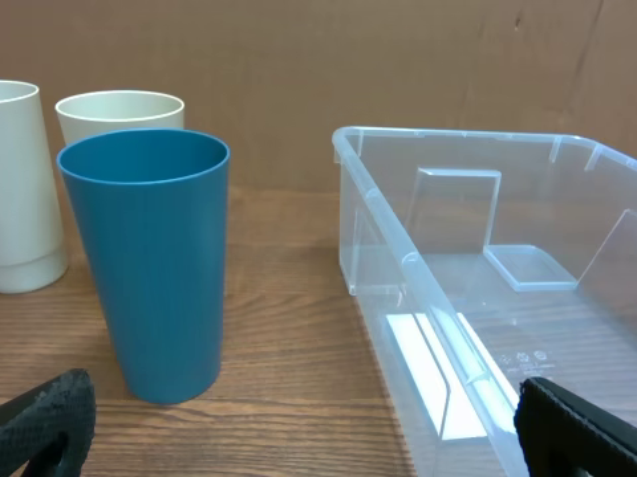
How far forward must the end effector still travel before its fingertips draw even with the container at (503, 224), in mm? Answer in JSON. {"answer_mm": 347}
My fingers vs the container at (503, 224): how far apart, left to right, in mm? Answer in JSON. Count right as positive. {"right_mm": 206}
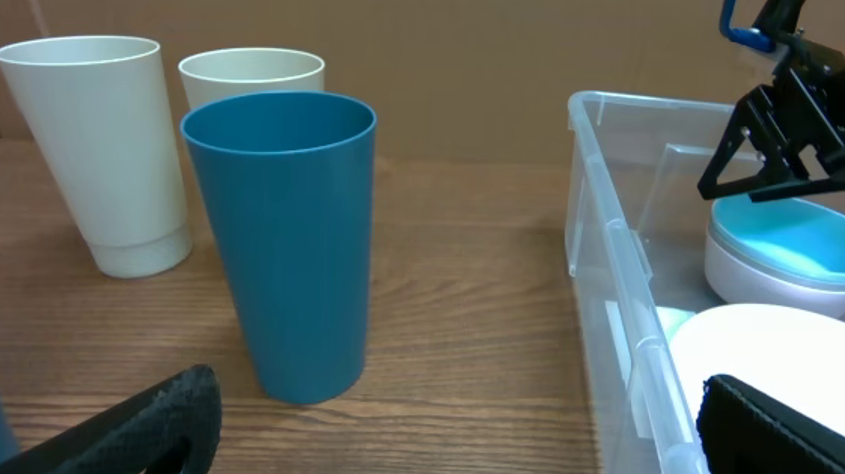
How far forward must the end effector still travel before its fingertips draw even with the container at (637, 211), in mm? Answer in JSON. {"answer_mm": 342}
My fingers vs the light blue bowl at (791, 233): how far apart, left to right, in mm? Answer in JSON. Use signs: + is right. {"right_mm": 275}
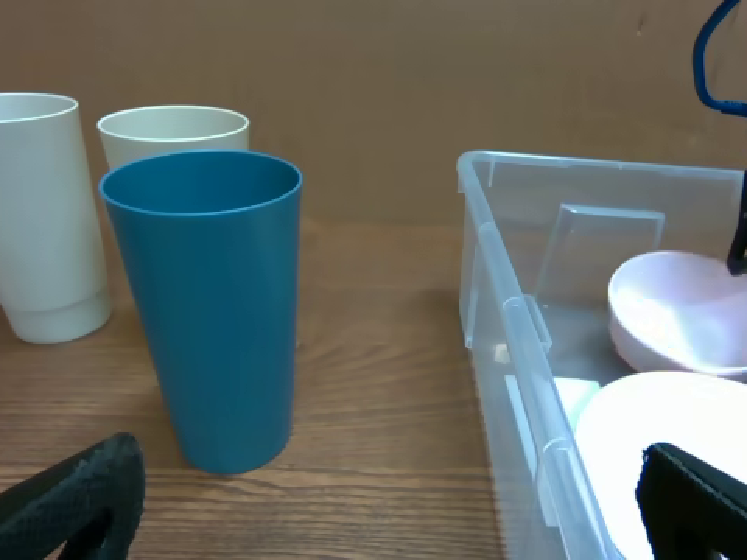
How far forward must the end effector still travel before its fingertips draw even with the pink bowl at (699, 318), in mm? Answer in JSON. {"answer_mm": 261}
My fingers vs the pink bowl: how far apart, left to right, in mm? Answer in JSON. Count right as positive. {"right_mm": 232}
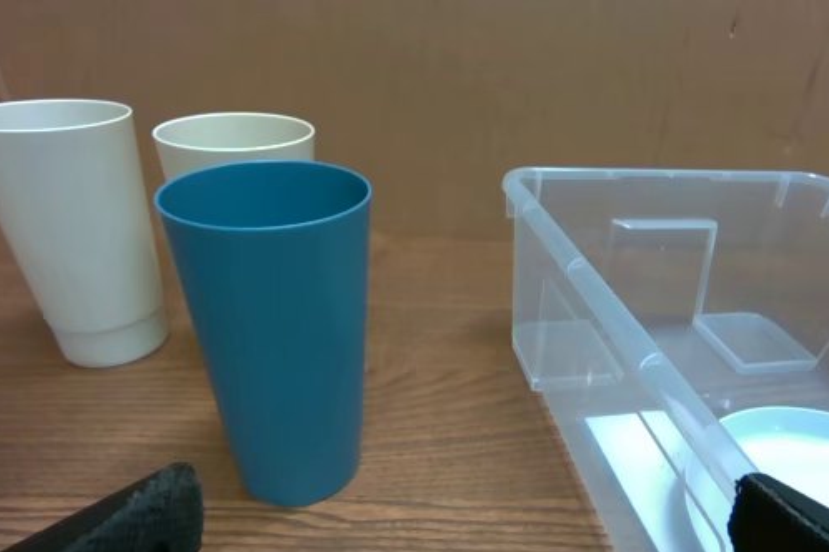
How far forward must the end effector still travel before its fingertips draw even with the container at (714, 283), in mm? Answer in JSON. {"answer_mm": 348}
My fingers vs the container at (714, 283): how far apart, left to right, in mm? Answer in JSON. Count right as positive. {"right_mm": 207}
